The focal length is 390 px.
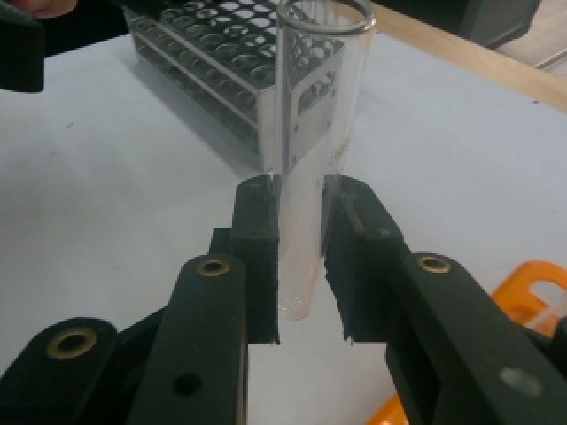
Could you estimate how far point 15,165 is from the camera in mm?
318

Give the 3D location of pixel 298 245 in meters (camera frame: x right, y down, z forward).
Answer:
(0.003, 0.008, 0.091)

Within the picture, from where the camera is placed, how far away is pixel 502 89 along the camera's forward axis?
0.386 metres

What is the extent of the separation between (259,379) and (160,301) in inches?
3.07

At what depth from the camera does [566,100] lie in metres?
0.410

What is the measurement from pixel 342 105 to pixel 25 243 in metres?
0.278

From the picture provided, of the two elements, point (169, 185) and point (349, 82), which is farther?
point (169, 185)

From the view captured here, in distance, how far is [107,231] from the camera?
0.272 metres

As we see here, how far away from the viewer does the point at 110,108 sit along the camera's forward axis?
37.0 centimetres

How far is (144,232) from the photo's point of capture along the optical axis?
0.271 metres

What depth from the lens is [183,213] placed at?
0.929 feet

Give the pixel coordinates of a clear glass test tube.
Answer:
(305, 177)

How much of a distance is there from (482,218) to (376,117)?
0.441ft

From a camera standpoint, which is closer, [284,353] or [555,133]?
[284,353]

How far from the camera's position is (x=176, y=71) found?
37.3cm

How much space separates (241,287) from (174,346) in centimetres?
1.6

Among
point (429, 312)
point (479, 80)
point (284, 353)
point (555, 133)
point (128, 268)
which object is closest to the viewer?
point (429, 312)

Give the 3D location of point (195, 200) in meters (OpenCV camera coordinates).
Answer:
(-0.067, -0.009, 0.291)
